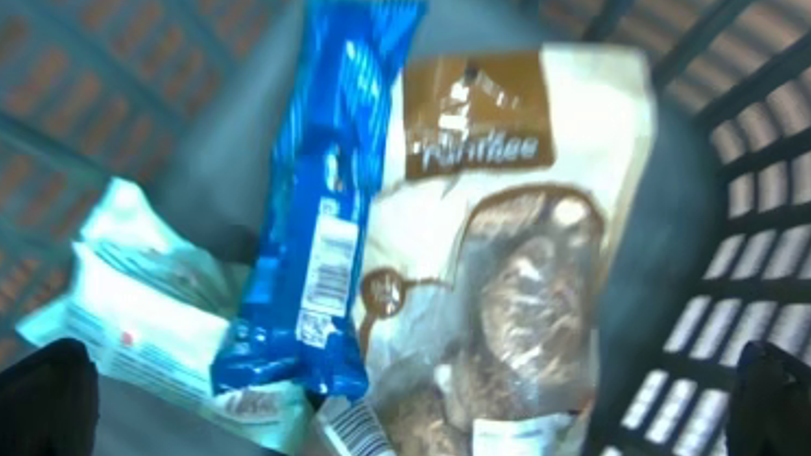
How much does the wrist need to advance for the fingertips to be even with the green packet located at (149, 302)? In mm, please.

152

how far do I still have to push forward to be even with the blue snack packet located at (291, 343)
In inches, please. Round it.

5

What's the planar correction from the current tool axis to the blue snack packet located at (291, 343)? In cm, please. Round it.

4 left, 11 down

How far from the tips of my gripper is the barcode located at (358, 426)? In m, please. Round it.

0.20

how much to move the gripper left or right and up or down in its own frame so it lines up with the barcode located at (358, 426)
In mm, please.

17 left, 154 down

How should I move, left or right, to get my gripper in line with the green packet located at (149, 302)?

left

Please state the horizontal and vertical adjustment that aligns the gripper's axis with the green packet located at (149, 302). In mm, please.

100 left, 113 down

